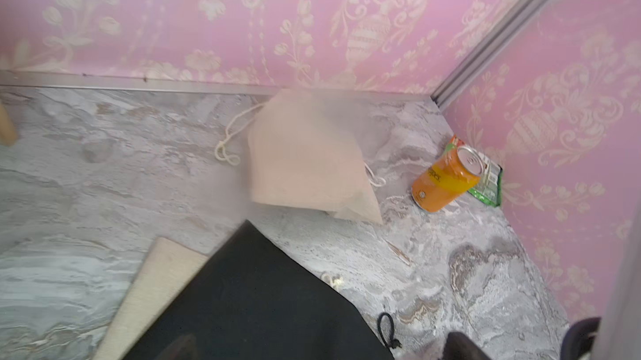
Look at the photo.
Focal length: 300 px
Suppose the image is a map with north at the top. Is the beige pouch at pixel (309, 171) north of the drawcord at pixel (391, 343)?
yes
If you slide a card upward over the picture from the bottom, which of the beige pouch or the drawcord disappears sooner?
the drawcord
